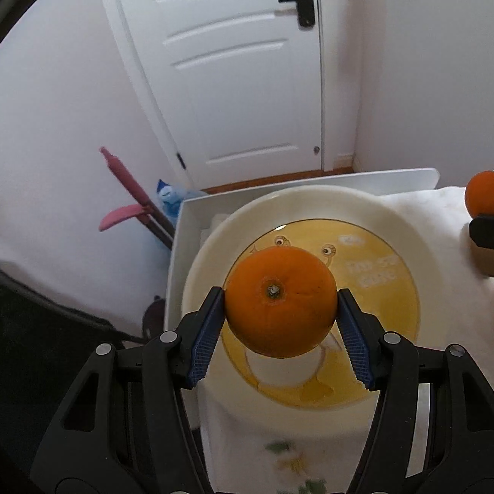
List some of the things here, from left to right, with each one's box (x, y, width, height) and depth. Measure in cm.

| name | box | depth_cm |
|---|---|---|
| pink handle | [99, 204, 50, 27] | 31.4 |
| pink handle | [100, 147, 50, 59] | 24.0 |
| white door | [120, 0, 201, 188] | 83.1 |
| blue plastic bag | [157, 180, 51, 44] | 66.2 |
| yellow and white plate | [182, 185, 265, 252] | 19.2 |

